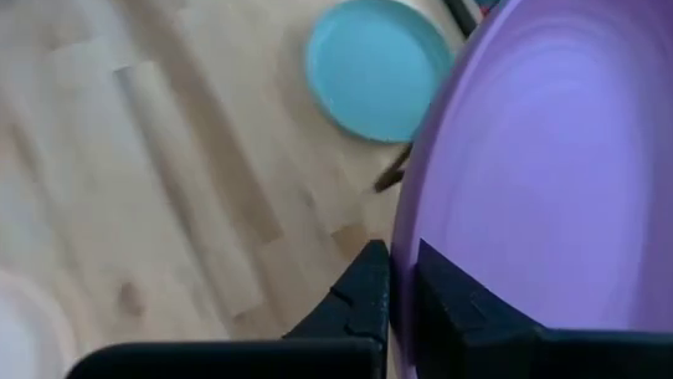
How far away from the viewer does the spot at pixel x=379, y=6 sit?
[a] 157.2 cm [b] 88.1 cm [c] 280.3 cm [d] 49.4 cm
[d] 49.4 cm
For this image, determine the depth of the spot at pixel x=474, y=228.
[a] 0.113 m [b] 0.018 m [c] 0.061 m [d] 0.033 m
[a] 0.113 m
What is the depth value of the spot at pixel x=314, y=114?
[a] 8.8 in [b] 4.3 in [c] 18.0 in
[c] 18.0 in
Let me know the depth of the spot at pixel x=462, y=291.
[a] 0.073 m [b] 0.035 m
[a] 0.073 m
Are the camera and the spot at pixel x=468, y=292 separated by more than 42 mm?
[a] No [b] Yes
[b] Yes
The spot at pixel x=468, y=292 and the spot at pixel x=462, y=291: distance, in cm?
0.1 cm.
